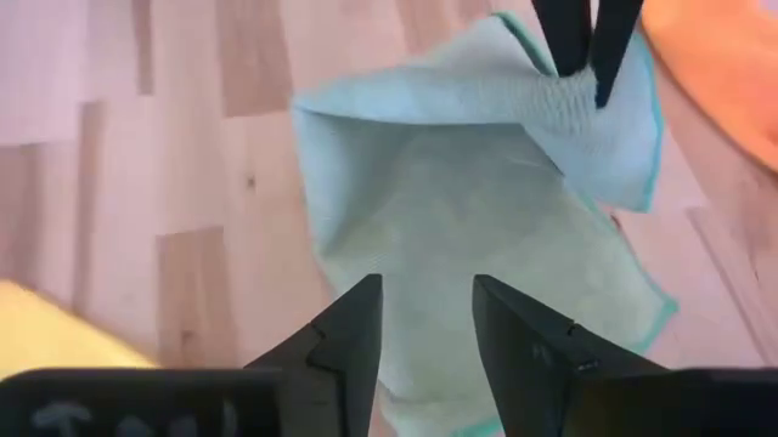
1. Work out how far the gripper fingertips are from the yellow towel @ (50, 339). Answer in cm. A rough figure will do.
About 21 centimetres
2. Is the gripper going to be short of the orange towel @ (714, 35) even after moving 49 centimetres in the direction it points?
Nope
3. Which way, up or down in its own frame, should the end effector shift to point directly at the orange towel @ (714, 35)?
Up
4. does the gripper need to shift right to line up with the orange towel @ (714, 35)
Yep
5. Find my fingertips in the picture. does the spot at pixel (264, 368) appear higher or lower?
Lower
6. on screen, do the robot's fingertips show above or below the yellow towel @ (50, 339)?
Above
